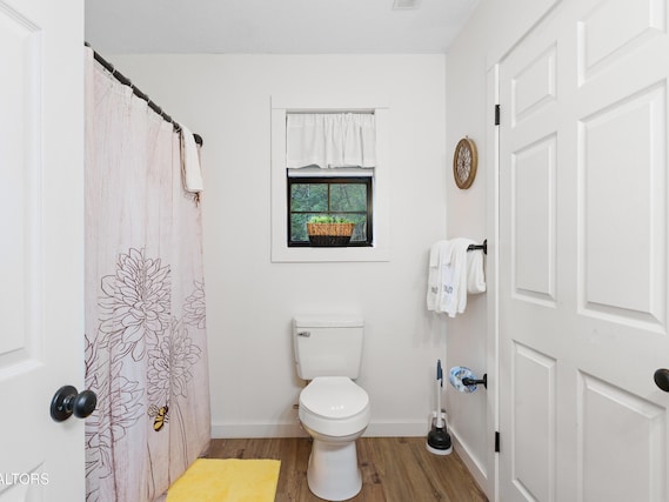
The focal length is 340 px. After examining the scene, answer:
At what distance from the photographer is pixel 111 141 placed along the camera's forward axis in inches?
47.8

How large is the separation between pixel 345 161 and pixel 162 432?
175 centimetres

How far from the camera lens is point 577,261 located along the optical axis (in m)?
1.11

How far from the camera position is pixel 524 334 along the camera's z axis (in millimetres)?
1384

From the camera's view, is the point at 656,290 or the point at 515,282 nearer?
the point at 656,290

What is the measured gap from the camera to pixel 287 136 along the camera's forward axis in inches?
85.4

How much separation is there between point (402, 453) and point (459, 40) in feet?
7.66

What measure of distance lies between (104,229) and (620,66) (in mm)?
1639

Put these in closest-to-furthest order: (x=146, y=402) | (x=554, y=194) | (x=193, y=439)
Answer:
(x=554, y=194) → (x=146, y=402) → (x=193, y=439)

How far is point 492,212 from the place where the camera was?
5.19 ft

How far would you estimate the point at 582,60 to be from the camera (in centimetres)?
109

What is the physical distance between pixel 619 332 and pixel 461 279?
2.49 ft

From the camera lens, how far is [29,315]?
0.60 m

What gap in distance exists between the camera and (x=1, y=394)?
53cm

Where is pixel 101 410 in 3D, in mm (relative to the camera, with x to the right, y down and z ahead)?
(-822, 564, 1176)

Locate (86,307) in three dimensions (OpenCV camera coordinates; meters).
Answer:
(-0.79, 0.18, 1.06)

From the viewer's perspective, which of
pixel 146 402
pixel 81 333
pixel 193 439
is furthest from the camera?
pixel 193 439

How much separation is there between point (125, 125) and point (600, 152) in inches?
63.1

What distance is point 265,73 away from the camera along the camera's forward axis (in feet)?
6.84

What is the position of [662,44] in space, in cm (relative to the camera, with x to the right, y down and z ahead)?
(78, -49, 86)

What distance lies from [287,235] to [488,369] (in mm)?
1293

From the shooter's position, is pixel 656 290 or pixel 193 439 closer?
pixel 656 290
